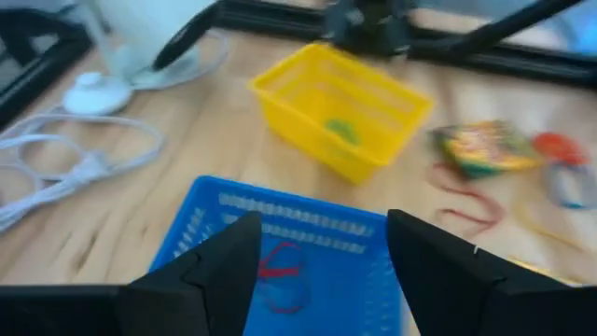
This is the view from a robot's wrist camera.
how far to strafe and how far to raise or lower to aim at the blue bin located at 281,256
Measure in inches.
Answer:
left: 1.0, down: 3.8
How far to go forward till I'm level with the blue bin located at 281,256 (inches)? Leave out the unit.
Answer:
4.5
